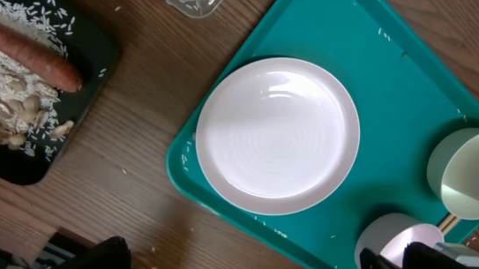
> How far above or below the gripper's pointing line is the shallow black tray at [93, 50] in the wrist camera image?
I'd say 0.038 meters up.
> How far above or below the gripper's pointing line is the carrot in the wrist camera image?
I'd say 0.035 meters up.
> Is my end effector aligned on the white dish at [279, 129] inside 0.033 meters?
No.
> Advance the TCP 0.61 meters along its approach direction: would it remain short of the white dish at [279, 129]?
No.
> Where's the carrot relative to the claw, left or right?
Hmm, left.
